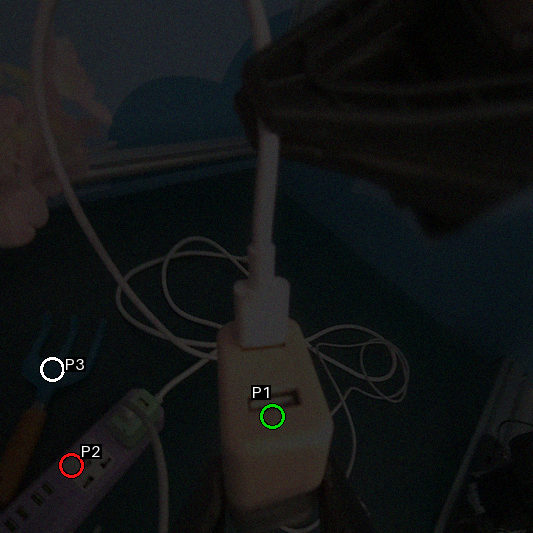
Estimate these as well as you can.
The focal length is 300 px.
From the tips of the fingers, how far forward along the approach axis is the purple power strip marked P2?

0.116 m

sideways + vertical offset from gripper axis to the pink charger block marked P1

right: 0.000 m, up: 0.030 m

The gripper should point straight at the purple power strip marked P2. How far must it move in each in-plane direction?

left: 0.185 m, down: 0.173 m

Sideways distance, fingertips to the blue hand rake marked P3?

left: 0.248 m

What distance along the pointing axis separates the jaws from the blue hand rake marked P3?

0.203 m

